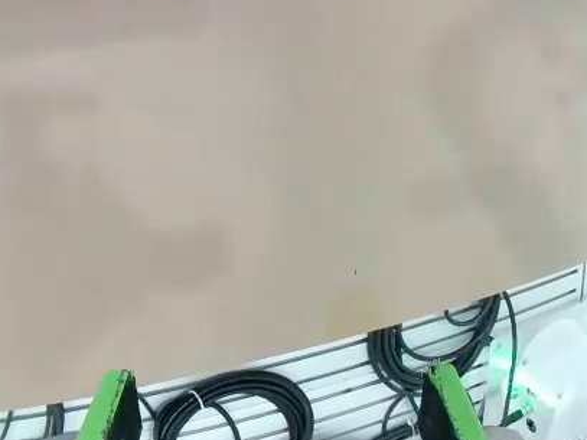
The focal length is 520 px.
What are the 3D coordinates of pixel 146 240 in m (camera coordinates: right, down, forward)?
(-0.093, 0.013, 0.322)

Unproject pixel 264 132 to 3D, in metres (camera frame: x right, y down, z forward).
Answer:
(-0.018, -0.057, 0.332)

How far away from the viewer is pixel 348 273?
37.4cm

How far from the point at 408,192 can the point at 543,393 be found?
0.397 m

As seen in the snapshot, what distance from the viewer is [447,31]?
360 millimetres

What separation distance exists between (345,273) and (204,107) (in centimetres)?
15.4

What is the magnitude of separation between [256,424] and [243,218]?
0.996ft

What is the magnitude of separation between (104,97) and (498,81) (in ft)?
0.959

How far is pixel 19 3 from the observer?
265 mm

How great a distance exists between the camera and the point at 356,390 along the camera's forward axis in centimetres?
58.2

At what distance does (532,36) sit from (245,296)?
1.027 feet

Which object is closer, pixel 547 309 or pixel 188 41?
pixel 188 41

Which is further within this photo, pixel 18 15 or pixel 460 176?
pixel 460 176

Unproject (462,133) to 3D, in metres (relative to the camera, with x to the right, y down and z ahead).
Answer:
(0.129, -0.066, 0.382)

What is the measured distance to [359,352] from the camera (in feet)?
1.872

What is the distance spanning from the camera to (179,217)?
326 millimetres

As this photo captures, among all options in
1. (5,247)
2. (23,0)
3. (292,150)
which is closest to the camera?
(23,0)

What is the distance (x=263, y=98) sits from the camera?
0.328 m

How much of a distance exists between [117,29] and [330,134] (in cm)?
15.5

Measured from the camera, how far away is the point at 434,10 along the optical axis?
1.159 ft

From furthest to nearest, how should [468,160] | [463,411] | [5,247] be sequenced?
[468,160]
[5,247]
[463,411]

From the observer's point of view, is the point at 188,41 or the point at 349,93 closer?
the point at 188,41

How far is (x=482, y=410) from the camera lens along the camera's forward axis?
0.656 meters
